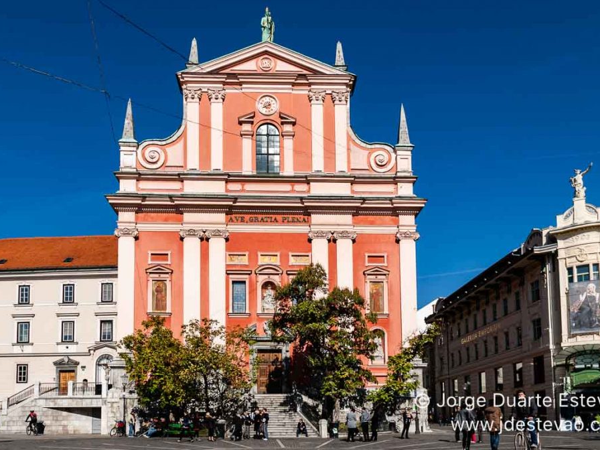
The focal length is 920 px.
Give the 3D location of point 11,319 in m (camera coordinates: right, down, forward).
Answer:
(-20.09, 6.55, 64.31)

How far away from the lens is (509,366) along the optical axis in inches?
2372

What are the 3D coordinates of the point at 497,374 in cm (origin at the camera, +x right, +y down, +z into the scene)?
(1356, 1029, 6337)

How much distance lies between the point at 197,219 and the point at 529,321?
21.6m

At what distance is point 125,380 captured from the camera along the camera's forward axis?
47.2m

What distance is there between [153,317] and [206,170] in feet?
30.6

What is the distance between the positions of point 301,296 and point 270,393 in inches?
262

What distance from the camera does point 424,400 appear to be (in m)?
47.4

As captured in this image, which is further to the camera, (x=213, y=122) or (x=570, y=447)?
(x=213, y=122)

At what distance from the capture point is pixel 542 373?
5452 cm

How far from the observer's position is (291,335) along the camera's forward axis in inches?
1798

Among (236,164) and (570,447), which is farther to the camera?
(236,164)

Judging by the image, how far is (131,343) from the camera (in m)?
45.7

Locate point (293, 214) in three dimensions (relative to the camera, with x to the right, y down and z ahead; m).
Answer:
(-0.36, -0.58, 51.72)

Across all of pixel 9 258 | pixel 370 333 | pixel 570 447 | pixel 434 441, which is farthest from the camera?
pixel 9 258

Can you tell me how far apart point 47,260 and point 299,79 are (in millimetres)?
25047

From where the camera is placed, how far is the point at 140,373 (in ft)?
146

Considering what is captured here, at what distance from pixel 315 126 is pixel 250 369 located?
46.9ft

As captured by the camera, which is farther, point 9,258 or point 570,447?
point 9,258

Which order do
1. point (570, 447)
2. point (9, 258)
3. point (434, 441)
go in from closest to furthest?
1. point (570, 447)
2. point (434, 441)
3. point (9, 258)

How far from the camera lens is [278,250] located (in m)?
51.2

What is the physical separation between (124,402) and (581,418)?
80.9 ft

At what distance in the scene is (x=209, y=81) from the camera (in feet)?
173
